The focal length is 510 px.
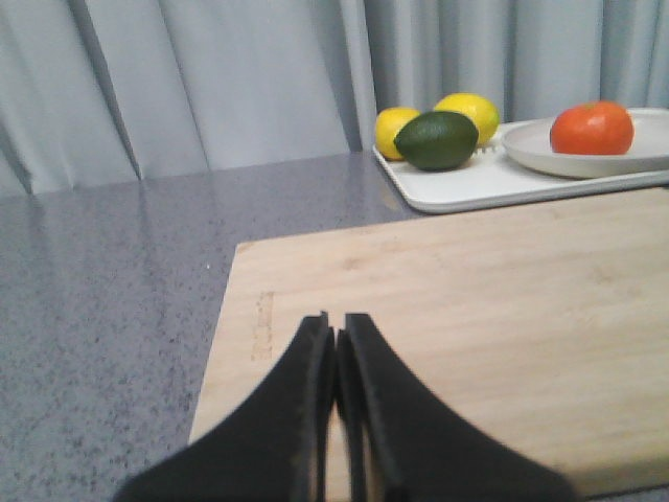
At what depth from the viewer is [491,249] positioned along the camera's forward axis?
33.0cm

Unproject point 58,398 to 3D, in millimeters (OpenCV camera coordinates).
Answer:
(-141, 87, 262)

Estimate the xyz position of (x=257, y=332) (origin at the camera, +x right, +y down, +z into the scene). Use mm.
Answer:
(-41, 54, 268)

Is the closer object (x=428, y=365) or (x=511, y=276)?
(x=428, y=365)

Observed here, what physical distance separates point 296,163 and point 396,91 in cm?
17.2

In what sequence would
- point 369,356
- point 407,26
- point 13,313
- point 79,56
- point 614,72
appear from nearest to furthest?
1. point 369,356
2. point 13,313
3. point 79,56
4. point 407,26
5. point 614,72

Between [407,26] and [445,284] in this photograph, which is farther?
[407,26]

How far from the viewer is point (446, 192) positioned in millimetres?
478

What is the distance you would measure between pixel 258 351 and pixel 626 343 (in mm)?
168

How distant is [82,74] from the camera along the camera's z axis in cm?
61.1

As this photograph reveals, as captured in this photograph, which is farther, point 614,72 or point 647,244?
point 614,72

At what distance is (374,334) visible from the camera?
10.8 cm

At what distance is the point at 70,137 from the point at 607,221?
595mm

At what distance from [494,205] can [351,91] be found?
315mm

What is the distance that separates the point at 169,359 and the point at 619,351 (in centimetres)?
22.2

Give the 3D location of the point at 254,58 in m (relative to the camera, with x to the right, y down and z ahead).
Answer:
(-0.100, -0.209, 0.634)

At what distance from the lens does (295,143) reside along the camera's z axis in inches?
26.69

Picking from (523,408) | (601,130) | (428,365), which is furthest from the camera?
(601,130)

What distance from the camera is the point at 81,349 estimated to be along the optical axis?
303mm

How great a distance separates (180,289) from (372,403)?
0.306m

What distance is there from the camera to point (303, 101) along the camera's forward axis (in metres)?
0.659

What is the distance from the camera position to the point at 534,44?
69.7 centimetres

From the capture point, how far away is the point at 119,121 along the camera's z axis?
0.648 m
